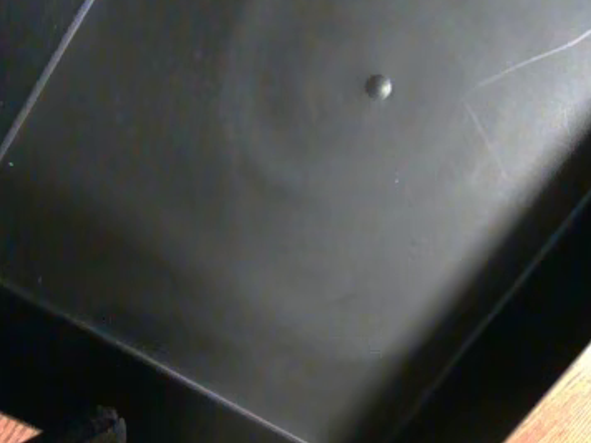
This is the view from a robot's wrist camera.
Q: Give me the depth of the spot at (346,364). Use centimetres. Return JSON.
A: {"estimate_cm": 20.0}
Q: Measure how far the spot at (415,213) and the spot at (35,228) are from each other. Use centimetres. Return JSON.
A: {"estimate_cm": 12.5}
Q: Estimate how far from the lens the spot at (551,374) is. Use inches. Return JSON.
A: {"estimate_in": 6.1}
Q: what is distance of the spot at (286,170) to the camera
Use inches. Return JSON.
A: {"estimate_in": 7.2}
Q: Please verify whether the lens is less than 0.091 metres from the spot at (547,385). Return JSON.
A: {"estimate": false}
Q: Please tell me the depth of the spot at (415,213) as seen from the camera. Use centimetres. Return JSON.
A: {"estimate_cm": 18.4}
